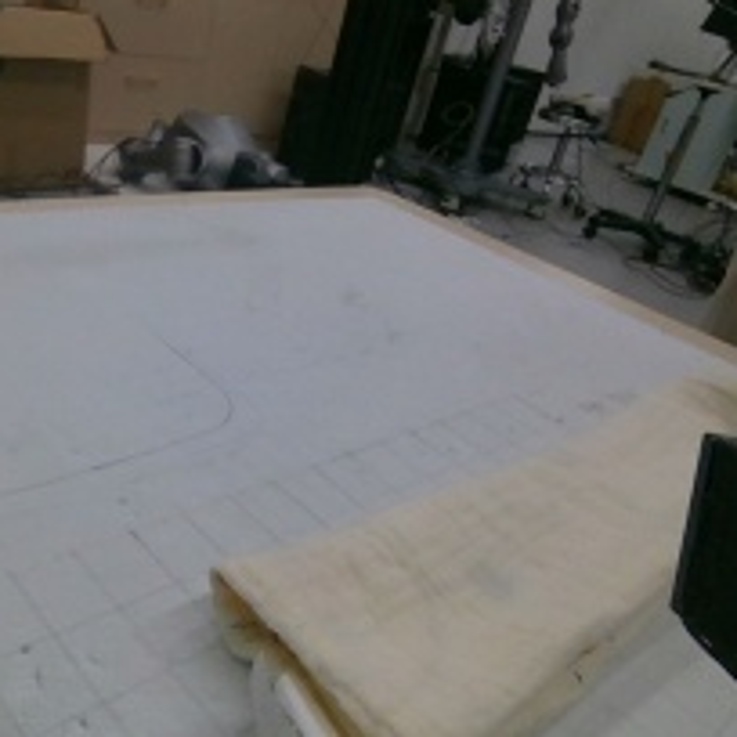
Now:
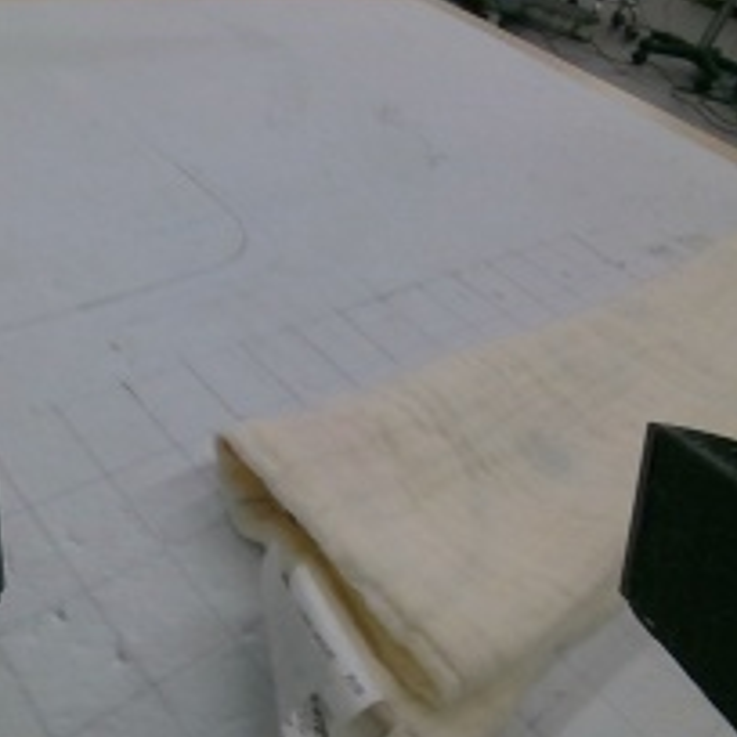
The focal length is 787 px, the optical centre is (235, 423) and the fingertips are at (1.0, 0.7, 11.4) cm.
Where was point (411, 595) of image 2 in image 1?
[376, 695]
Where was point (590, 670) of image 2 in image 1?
out of view
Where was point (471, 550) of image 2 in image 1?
[428, 661]
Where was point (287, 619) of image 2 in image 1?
[272, 717]
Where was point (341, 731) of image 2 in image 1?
out of view
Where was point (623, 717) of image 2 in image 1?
out of view
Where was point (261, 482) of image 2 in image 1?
[249, 606]
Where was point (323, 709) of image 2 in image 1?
out of view
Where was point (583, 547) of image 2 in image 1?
[524, 656]
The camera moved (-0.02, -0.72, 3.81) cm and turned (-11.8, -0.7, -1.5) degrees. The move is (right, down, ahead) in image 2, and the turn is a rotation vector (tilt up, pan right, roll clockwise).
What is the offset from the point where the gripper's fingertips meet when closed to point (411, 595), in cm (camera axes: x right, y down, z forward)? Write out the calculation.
Same point in image 1: (376, 695)
Lens distortion: small
Without the rotation = (376, 695) rotated by (11.8, 0.7, 1.5) degrees = (374, 527)
Parallax in y = 527 − 595 = -68 px
Pixels from centre = 527 − 423 = 104 px
Depth = (focal length × move down − pixels from centre × move ahead) ÷ parallax = (787 × (-0.72) − 104 × 3.81) ÷ (-68) = (-566.64 − 396.24) ÷ (-68) = -962.88 ÷ (-68) = 14.2 cm
Right of the camera = (x − centre x) × depth ÷ focal length = (411 − 235) × 14.2 ÷ 787 = 3.2 cm
Down from the camera = (y − centre y) × depth ÷ focal length = (595 − 423) × 14.2 ÷ 787 = 3.1 cm
Offset = (right, down, depth) − fingertips = (3.2, 3.1, 14.2) − (1.0, 0.7, 11.4) = (2.2, 2.4, 2.8) cm
Is that point where the fingertips would close? no
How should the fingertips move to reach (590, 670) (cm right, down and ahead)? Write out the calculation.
Same point in image 1: out of view, so can't triangulate
Depth ≈ 16.8 cm
Right of the camera = (x − centre x) × depth ÷ focal length = (590 − 235) × 16.8 ÷ 787 = 7.6 cm
Down from the camera = (y − centre y) × depth ÷ focal length = (670 − 423) × 16.8 ÷ 787 = 5.3 cm
Offset = (right, down, depth) − fingertips = (7.6, 5.3, 16.8) − (1.0, 0.7, 11.4) = (6.6, 4.6, 5.4) cm
Is that point where the fingertips would close? no
